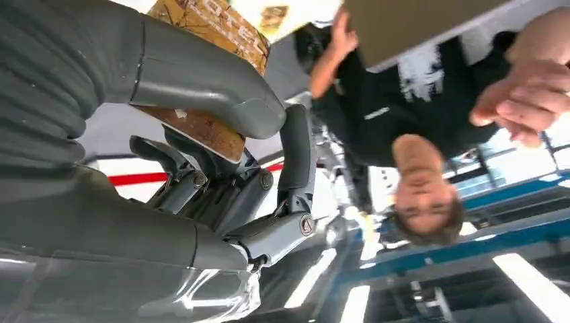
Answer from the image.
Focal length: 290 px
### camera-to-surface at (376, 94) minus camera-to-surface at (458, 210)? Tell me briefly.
The surface at (376, 94) is 0.158 m farther back.

